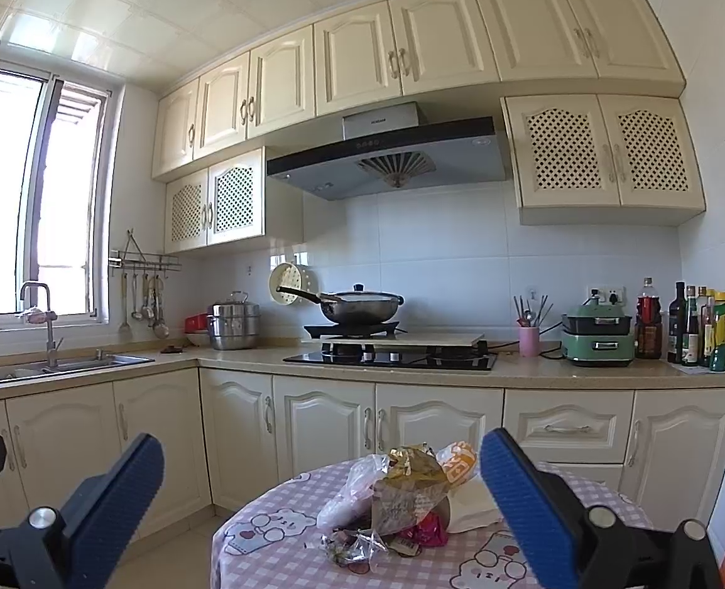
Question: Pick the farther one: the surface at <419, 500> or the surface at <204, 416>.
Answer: That would be the surface at <204, 416>.

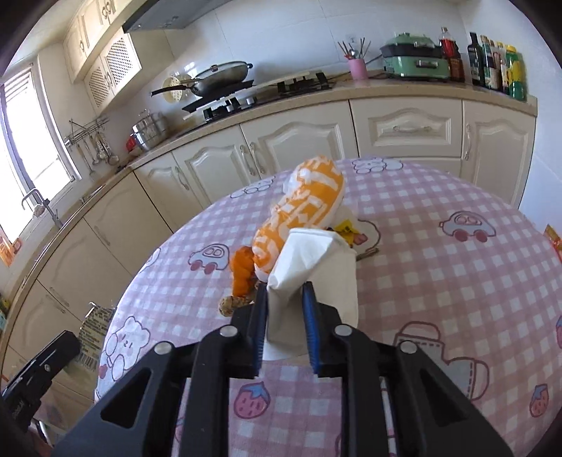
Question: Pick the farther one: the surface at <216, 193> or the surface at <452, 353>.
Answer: That would be the surface at <216, 193>.

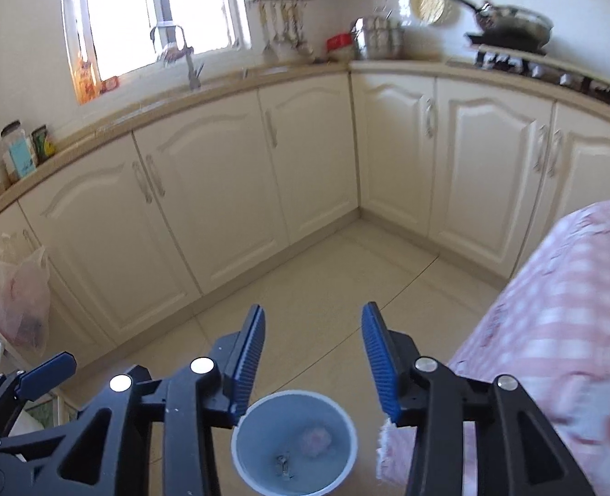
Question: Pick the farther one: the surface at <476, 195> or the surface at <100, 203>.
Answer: That would be the surface at <476, 195>.

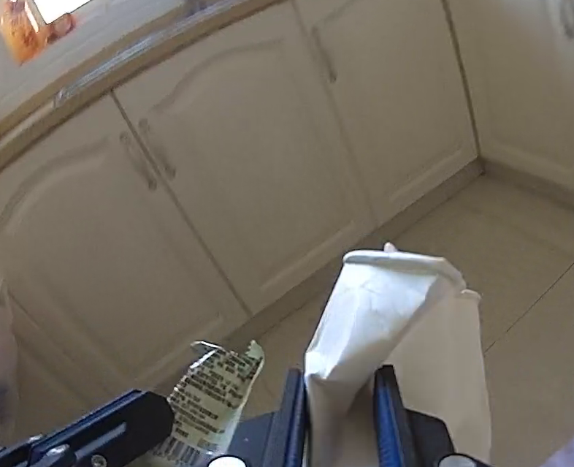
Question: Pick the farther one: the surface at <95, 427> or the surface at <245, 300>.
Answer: That would be the surface at <245, 300>.

